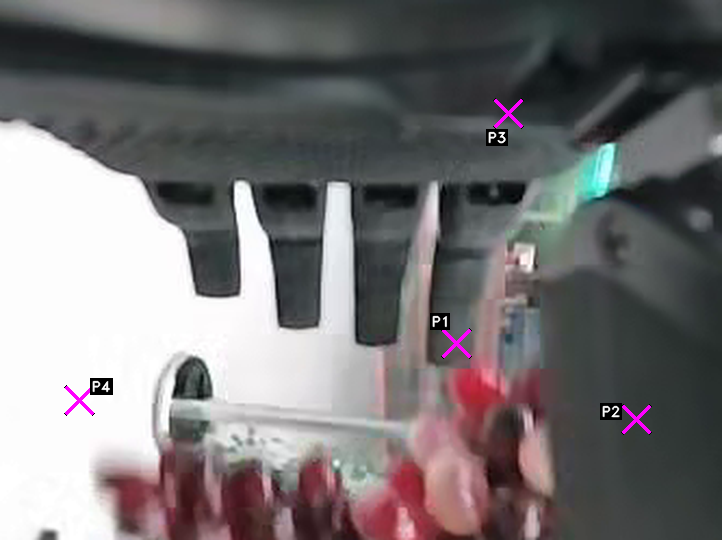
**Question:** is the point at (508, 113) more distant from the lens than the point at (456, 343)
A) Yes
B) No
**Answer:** B) No

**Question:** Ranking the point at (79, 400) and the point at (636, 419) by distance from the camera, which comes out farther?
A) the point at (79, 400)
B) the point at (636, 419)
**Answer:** A) the point at (79, 400)

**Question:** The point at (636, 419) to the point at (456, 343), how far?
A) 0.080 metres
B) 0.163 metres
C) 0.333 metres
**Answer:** A) 0.080 metres

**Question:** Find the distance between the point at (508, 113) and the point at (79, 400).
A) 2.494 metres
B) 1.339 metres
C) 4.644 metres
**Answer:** B) 1.339 metres

